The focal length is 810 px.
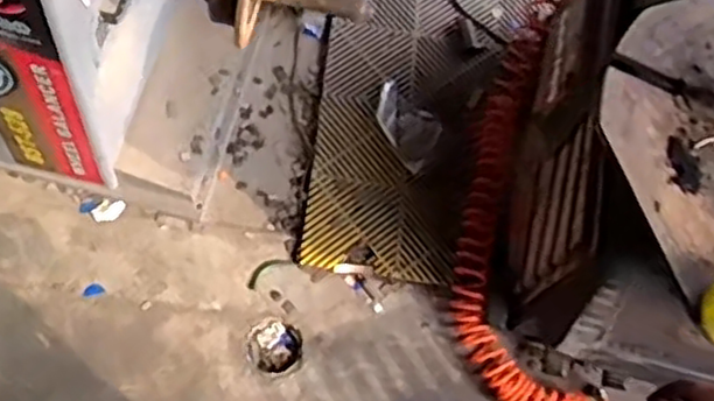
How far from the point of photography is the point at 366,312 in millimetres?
1536

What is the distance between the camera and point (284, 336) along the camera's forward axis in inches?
58.95

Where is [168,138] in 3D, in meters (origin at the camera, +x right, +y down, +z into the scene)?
(-0.351, -0.116, 1.492)

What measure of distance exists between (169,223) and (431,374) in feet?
1.843

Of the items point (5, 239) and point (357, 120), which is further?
point (357, 120)

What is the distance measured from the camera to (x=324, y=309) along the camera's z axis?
4.981 feet

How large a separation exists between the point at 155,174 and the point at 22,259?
287 mm

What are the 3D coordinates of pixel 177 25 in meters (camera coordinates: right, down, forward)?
(-0.336, -0.330, 1.501)

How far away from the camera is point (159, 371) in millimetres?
1430

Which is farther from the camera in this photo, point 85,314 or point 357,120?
point 357,120

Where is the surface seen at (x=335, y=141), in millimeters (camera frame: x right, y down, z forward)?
(-43, -116, 1604)

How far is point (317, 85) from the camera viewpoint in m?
1.652

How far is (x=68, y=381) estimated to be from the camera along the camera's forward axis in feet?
4.560

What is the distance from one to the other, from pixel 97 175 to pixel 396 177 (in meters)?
0.568

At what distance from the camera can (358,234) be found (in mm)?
1554

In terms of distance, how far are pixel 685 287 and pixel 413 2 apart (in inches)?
36.82

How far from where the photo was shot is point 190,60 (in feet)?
5.002

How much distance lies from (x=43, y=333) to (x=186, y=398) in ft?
0.907

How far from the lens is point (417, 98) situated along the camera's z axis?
1.651 metres

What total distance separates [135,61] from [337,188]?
0.445 m
